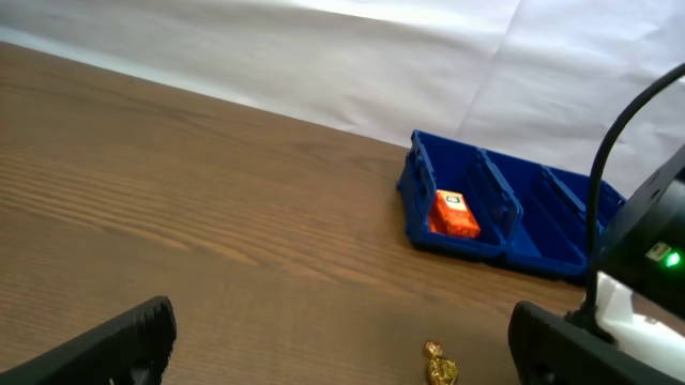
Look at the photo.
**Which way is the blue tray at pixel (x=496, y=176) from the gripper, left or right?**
Right.

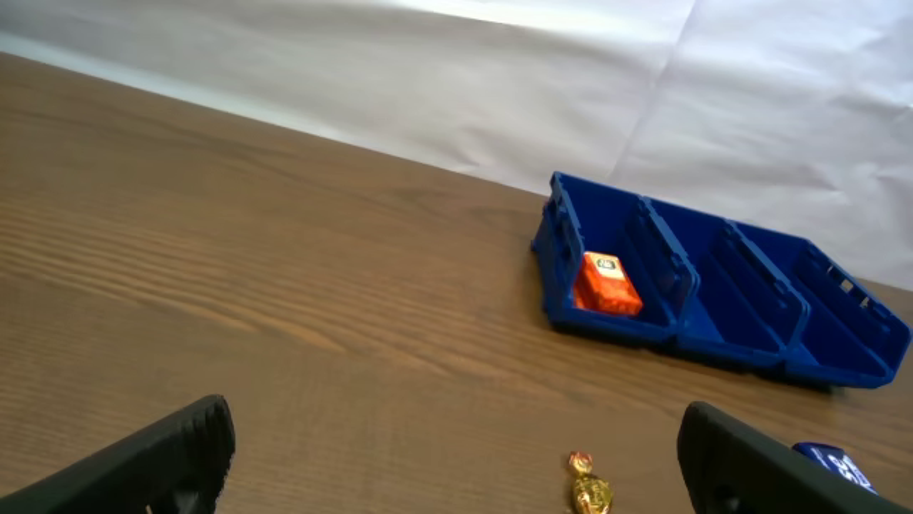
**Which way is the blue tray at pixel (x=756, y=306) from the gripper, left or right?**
Right.

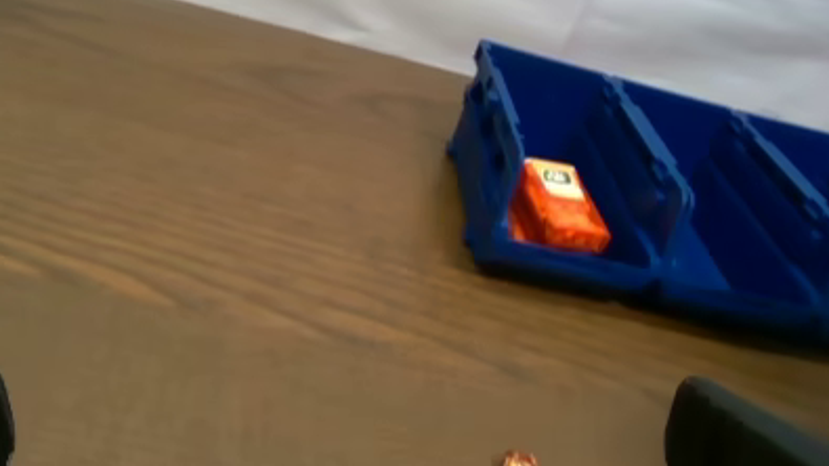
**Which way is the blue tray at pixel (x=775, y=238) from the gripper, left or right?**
Right.

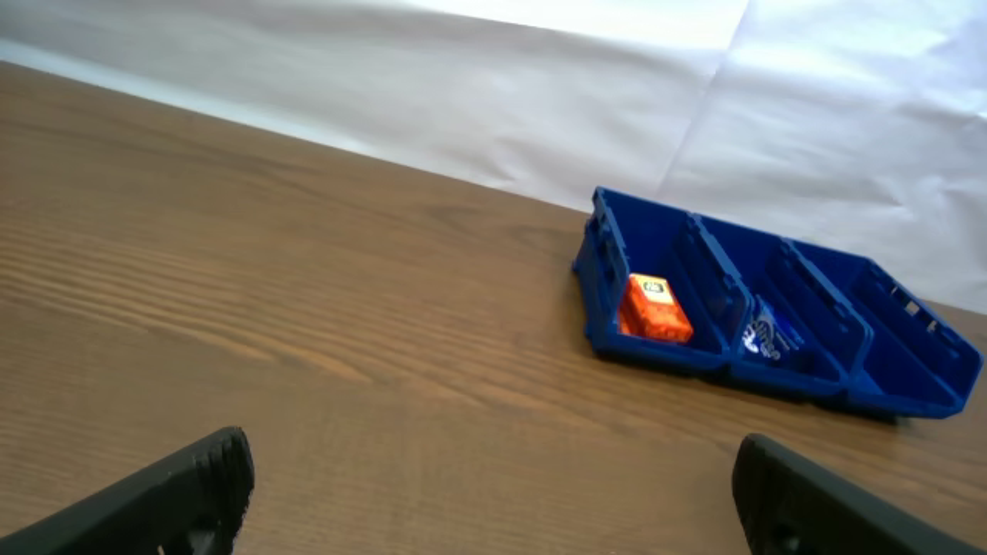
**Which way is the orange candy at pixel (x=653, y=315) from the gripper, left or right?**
Right.

